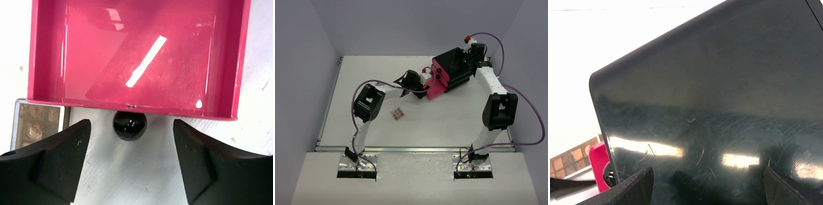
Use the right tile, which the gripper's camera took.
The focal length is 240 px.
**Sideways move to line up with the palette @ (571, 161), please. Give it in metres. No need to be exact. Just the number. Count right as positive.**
-0.23

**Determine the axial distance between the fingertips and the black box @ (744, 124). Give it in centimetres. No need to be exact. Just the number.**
3

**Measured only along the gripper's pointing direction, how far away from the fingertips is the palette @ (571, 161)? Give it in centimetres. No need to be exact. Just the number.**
15

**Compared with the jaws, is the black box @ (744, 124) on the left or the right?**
right

